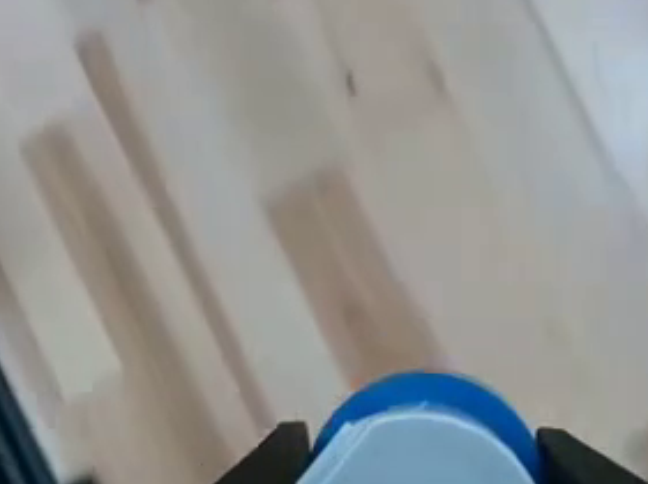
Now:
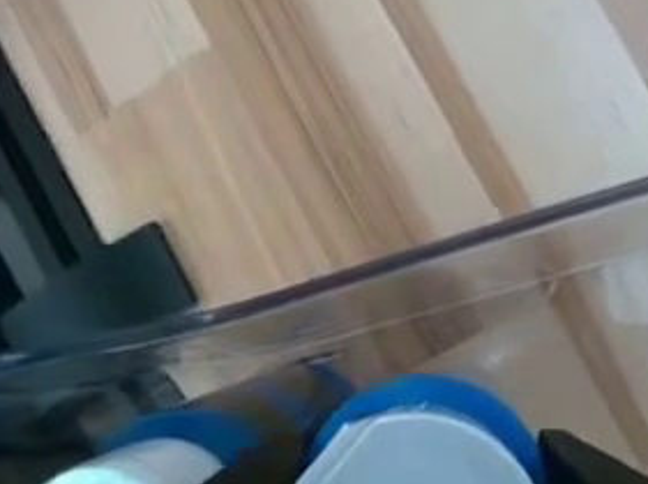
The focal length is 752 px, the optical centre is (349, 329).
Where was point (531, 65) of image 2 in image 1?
[307, 411]
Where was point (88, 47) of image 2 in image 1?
[50, 362]
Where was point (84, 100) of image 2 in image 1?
[46, 393]
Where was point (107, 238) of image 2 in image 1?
[58, 483]
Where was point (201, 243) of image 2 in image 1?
out of view
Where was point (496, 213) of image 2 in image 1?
out of view
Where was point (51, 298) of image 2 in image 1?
out of view
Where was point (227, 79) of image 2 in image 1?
[134, 394]
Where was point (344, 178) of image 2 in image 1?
[200, 460]
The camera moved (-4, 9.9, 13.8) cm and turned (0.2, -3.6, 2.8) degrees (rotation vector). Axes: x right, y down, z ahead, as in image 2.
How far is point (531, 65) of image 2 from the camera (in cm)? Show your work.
Match in image 1: (307, 411)
Lens distortion: small
Corrected for the turn = (307, 411) rotated by (-0.2, 3.6, -2.8) degrees = (358, 414)
Parallax in y = 414 - 65 = 349 px
Pixels from centre = 414 - 329 = 85 px
Depth = (focal length * move down - pixels from centre * move ahead) / parallax = (752 * 9.9 - 85 * 13.8) / 349 = (7444.8 - 1173) / 349 = 6271.8 / 349 = 18.0 cm
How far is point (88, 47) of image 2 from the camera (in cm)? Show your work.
Match in image 1: (50, 362)
Lens distortion: small
Corrected for the turn = (50, 362) rotated by (-0.2, 3.6, -2.8) degrees = (105, 377)
Parallax in y = 377 - 47 = 330 px
Pixels from centre = 377 - 329 = 48 px
Depth = (focal length * move down - pixels from centre * move ahead) / parallax = (752 * 9.9 - 48 * 13.8) / 330 = (7444.8 - 662.4) / 330 = 6782.4 / 330 = 20.6 cm
